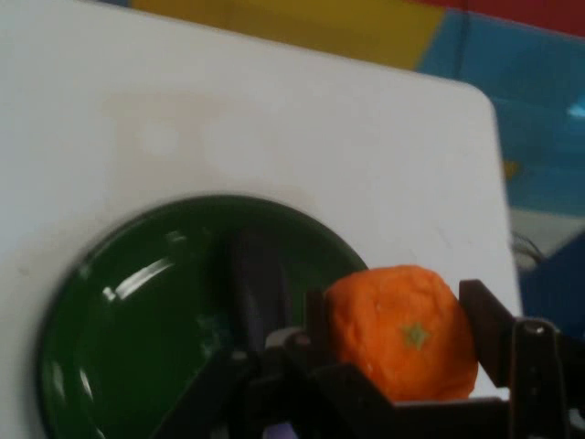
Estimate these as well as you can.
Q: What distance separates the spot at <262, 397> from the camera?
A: Around 4.9 in.
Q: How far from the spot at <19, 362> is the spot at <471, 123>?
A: Around 17.3 in.
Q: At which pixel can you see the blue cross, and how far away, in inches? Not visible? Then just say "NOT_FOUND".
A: NOT_FOUND
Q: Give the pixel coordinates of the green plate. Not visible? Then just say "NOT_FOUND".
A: <119, 321>
